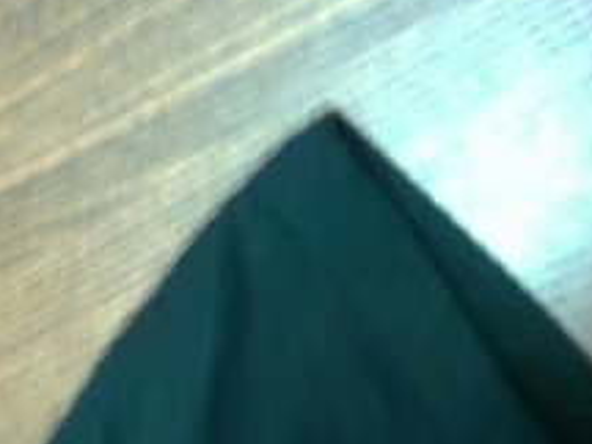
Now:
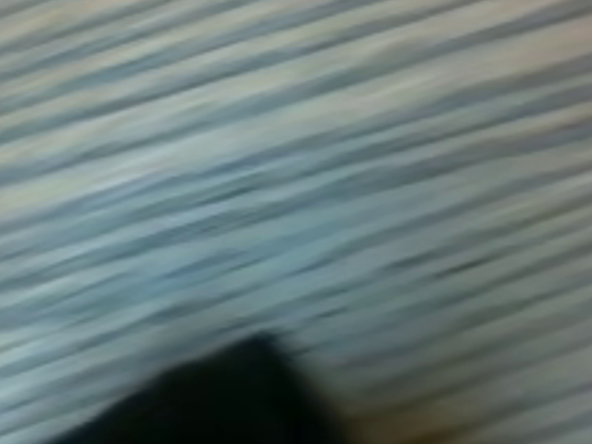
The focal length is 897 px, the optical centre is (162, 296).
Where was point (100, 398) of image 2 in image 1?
[250, 177]
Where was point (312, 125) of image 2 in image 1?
[338, 18]
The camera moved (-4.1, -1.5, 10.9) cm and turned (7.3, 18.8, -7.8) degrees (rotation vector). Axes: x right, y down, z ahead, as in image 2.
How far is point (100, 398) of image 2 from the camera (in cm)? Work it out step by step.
Same point in image 1: (250, 177)
Lens distortion: small
Corrected for the turn = (250, 177) rotated by (-7.3, -18.8, 7.8) degrees = (-39, 284)
Disparity in x = -39 - 100 = -139 px
Pixels from centre = -39 - 162 = -201 px
Depth = (focal length × move right - pixels from centre × move ahead) / disparity = (897 × (-4.1) - (-201) × 10.9) / (-139) = (-3677.7 - (-2190.9)) / (-139) = -1486.8 / (-139) = 10.7 cm
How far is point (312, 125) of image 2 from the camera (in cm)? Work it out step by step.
Same point in image 1: (338, 18)
Lens distortion: small
Corrected for the turn = (338, 18) rotated by (-7.3, -18.8, 7.8) degrees = (67, 148)
Disparity in x = 67 - 312 = -245 px
Pixels from centre = 67 - 162 = -95 px
Depth = (focal length × move right - pixels from centre × move ahead) / disparity = (897 × (-4.1) - (-95) × 10.9) / (-245) = (-3677.7 - (-1035.5)) / (-245) = -2642.2 / (-245) = 10.8 cm
